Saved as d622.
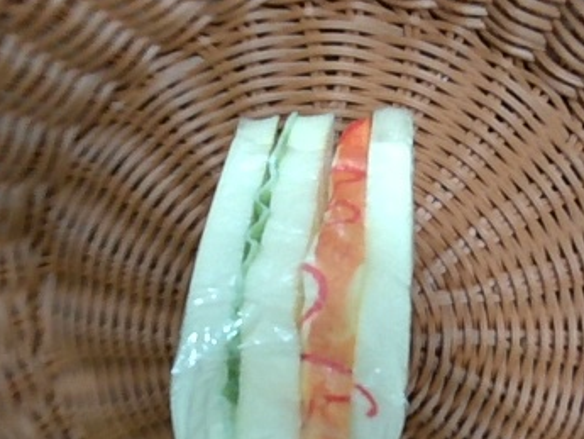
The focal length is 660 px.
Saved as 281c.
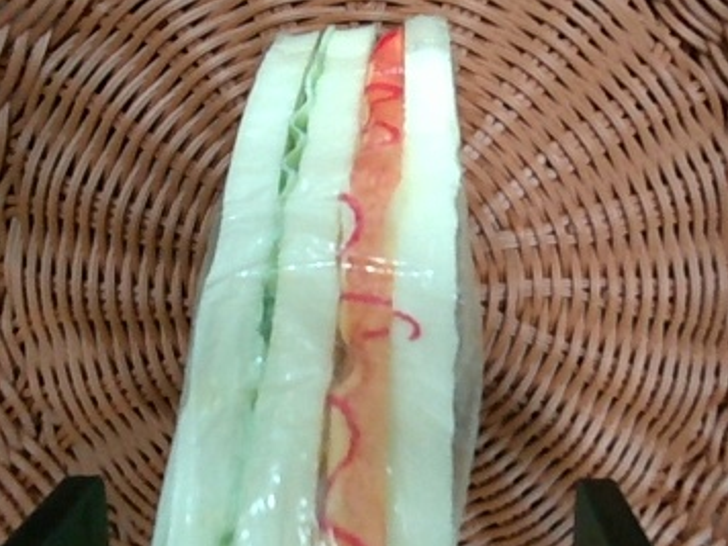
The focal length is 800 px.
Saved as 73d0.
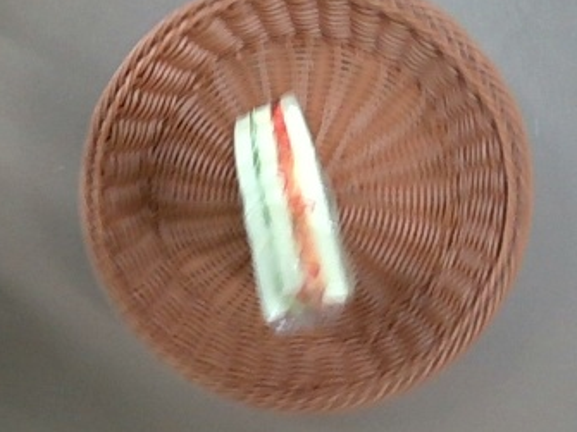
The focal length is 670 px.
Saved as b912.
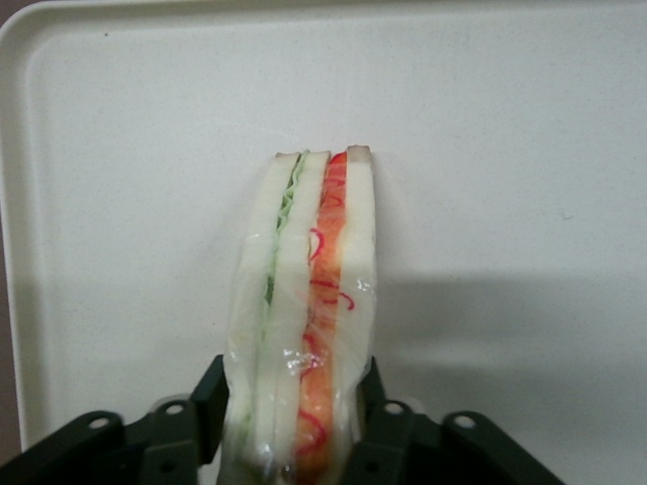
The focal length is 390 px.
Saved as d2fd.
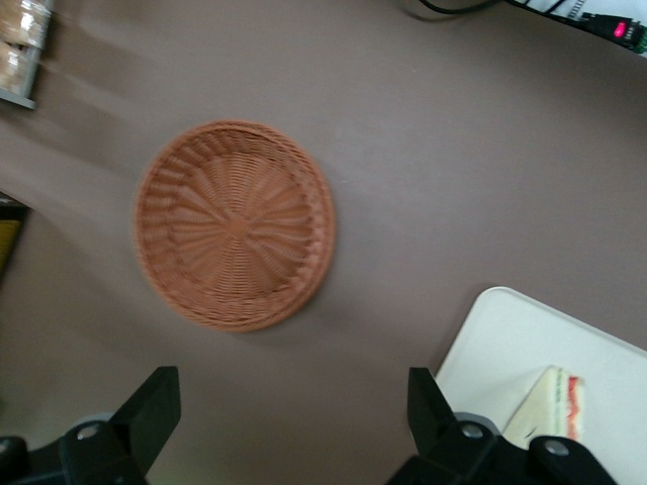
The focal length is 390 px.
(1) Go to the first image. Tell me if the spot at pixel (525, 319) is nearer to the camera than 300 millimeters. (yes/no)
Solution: Yes.
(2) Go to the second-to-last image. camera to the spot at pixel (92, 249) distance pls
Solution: About 207 millimeters.
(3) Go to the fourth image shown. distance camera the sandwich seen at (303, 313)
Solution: The camera is 131 millimeters from the sandwich seen at (303, 313).
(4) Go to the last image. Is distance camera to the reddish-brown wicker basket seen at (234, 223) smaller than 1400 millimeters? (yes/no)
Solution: Yes.
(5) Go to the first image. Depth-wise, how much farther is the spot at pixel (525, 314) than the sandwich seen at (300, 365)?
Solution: 81 millimeters behind.
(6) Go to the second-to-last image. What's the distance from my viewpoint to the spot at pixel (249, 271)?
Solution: The depth is 139 millimeters.
